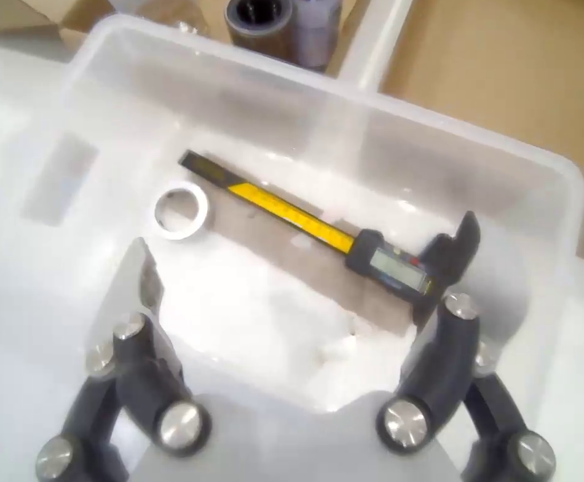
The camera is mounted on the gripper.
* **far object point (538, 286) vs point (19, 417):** point (19, 417)
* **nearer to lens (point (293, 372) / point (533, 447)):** point (533, 447)
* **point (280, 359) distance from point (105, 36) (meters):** 0.245
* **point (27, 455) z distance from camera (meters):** 0.225
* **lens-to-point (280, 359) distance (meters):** 0.223
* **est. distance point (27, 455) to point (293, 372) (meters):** 0.220
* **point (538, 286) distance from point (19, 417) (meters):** 0.369
